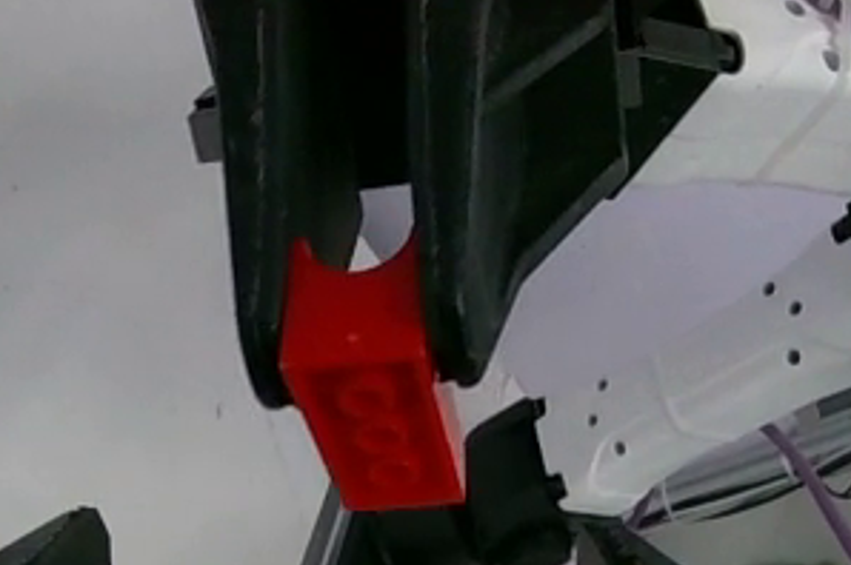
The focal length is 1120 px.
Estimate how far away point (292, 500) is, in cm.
63.6
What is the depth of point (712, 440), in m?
0.54
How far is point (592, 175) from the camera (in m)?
0.17
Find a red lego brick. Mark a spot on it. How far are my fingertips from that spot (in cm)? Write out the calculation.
Where the fingertips would meet: at (337, 536), depth ≈ 14.9 cm
Red lego brick: at (358, 366), depth ≈ 11.9 cm
Ahead = object depth - fingertip depth = 11.9 - 14.9 = -3.0 cm
Right of the fingertips ≈ 0.3 cm
Down from the fingertips ≈ -2.2 cm
Distance = √(ahead² + right² + down²) = √((-3.0)² + 0.3² + (-2.2)²) = 3.7 cm
